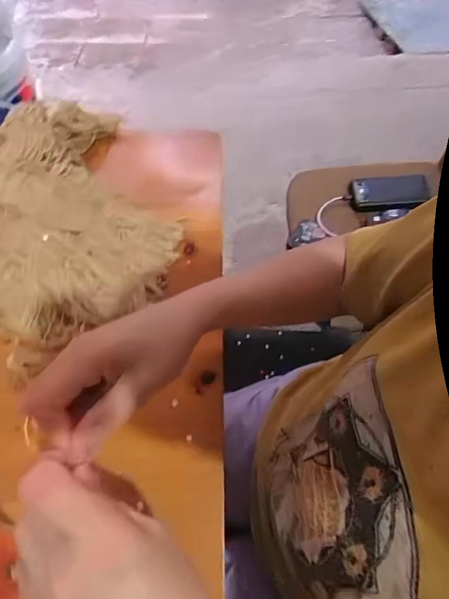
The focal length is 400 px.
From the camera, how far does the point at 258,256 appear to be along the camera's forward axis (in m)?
1.211

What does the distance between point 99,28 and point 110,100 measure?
28.66 inches

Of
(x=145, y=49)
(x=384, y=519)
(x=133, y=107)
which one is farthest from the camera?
(x=145, y=49)

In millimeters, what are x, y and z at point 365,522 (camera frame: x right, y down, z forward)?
(90, 142, 253)

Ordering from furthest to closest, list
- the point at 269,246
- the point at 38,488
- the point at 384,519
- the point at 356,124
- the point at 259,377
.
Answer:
the point at 356,124
the point at 269,246
the point at 259,377
the point at 384,519
the point at 38,488

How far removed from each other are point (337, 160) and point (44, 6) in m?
1.755

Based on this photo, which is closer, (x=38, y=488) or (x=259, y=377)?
(x=38, y=488)

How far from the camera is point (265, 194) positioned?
128.7 cm

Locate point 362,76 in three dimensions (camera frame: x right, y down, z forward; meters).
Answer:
(0.524, -0.847, 1.513)

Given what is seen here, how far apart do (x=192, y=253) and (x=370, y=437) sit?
26.0 cm

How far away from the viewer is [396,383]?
10.31 inches

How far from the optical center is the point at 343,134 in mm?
1362

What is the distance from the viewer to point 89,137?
0.498 m

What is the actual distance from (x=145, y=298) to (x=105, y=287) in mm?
42

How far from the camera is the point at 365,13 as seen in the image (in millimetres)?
2114

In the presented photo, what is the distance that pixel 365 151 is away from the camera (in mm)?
1375

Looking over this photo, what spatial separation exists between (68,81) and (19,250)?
1.473 m

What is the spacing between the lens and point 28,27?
5.756 ft

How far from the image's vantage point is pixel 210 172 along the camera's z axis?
1.265 meters

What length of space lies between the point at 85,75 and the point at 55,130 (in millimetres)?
1314

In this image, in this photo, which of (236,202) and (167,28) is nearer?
(236,202)

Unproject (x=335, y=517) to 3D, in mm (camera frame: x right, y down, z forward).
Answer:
(76, 150, 275)

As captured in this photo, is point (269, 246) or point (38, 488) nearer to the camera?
point (38, 488)
